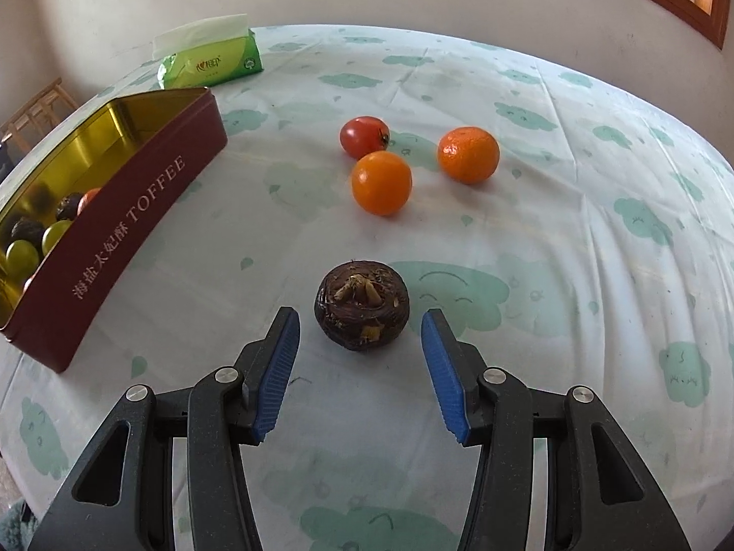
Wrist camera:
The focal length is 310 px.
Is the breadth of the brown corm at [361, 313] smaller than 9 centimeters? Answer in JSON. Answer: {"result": true}
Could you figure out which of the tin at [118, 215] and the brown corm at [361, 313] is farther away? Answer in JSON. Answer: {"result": "tin"}
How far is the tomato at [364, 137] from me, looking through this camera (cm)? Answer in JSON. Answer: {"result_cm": 19.9}
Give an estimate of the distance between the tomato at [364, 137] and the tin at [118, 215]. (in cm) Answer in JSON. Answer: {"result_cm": 16.6}
